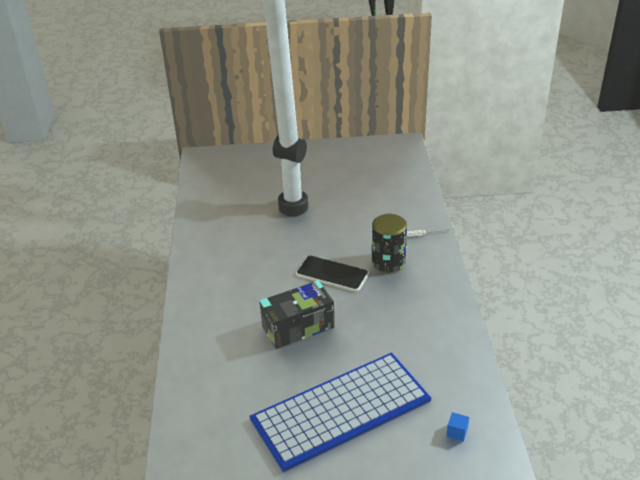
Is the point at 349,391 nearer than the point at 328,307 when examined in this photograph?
Yes

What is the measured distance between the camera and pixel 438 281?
5.631ft

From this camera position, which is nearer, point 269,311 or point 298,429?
point 298,429

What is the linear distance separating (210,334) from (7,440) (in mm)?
976

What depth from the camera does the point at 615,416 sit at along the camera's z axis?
2244 millimetres

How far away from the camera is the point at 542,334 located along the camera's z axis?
2.500 metres

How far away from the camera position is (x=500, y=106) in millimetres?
2844

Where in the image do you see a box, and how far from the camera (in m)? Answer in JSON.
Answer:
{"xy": [297, 314], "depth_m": 1.546}

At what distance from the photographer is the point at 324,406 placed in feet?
4.722

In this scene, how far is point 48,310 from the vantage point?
2654 mm

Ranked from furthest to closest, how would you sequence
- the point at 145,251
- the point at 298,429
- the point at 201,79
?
the point at 145,251, the point at 201,79, the point at 298,429

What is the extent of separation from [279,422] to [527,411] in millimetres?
1086

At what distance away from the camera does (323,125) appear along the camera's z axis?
2.160m

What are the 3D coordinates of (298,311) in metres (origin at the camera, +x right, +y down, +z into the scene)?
(-0.041, 0.137, 1.550)

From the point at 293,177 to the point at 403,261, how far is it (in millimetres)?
329

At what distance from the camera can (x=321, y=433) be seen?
4.575ft

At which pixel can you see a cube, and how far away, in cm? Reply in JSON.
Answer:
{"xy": [457, 426], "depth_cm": 137.7}

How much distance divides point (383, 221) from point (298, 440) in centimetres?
52.9

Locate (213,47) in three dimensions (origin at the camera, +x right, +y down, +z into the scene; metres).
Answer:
(-0.263, -0.476, 2.000)
